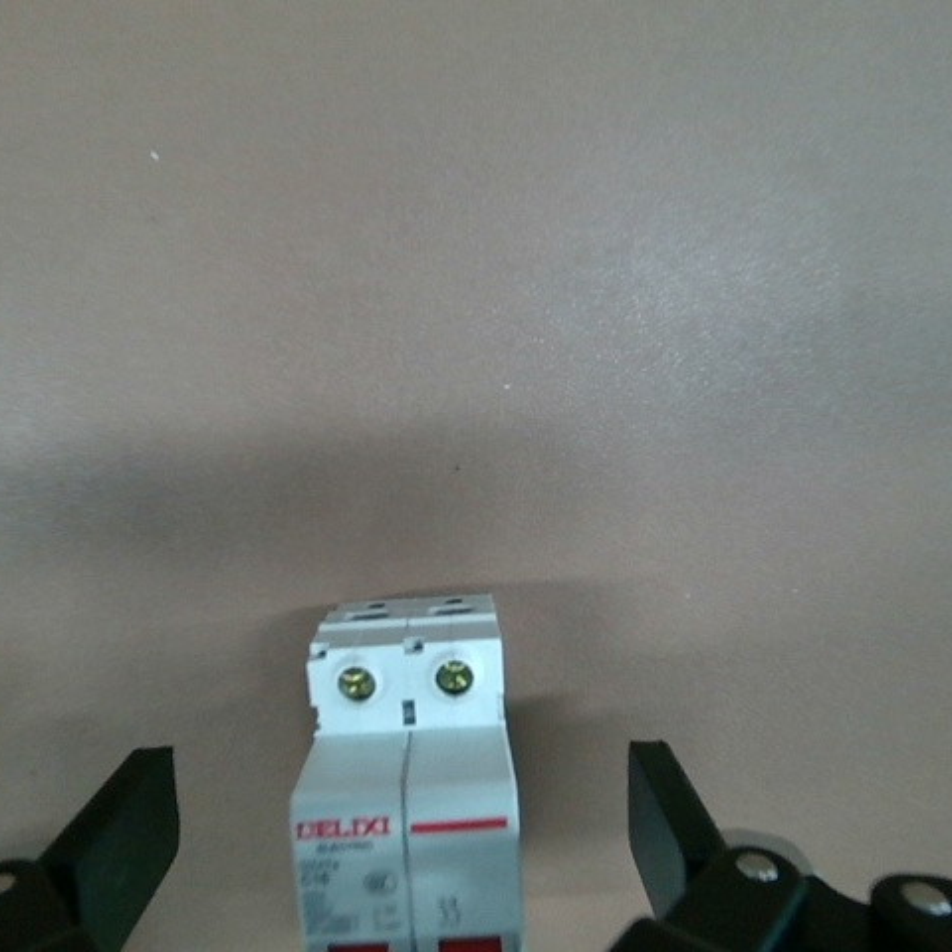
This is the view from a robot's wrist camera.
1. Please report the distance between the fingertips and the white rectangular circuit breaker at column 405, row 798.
about 0.042 meters
